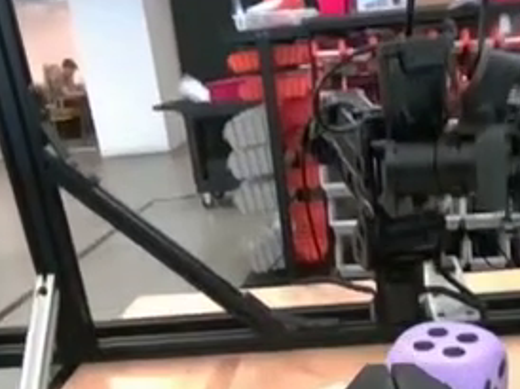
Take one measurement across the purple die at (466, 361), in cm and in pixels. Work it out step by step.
Physical size: about 8.6 cm
Edge pixels: (406, 331), (506, 382)
Size in the image = sqrt((506 - 406)^2 + (382 - 331)^2) = 112 px
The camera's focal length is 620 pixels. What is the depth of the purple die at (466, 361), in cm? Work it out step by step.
Distance = focal length * physical size / size in the image = 620 * 8.6 / 112 = 47.6 cm
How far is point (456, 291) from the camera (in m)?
0.669
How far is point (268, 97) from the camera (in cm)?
247.4
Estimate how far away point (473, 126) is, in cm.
49.0
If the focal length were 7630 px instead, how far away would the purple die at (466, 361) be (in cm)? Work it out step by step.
Distance = focal length * physical size / size in the image = 7630 * 8.6 / 112 = 585.9 cm
